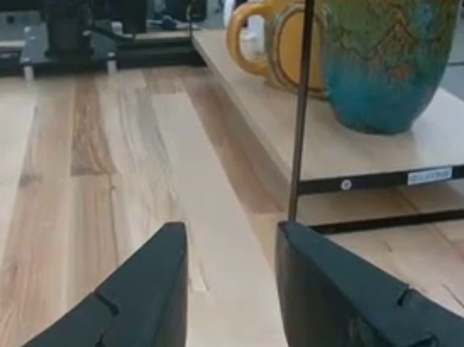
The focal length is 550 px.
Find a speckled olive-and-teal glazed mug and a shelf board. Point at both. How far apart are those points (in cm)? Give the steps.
Speckled olive-and-teal glazed mug: pixel (388, 14), depth ≈ 38.1 cm
Shelf board: pixel (456, 137), depth ≈ 43.1 cm
Difference across the image ≈ 11.2 cm
Depth difference = 43.1 - 38.1 = 5.0 cm
Distance = √(difference across the image² + depth difference²) = √(11.2² + 5.0²) = 12.3 cm
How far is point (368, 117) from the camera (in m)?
0.43
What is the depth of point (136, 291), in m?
0.07
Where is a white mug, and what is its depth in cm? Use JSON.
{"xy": [253, 39], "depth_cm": 54.4}
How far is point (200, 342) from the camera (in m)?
0.30
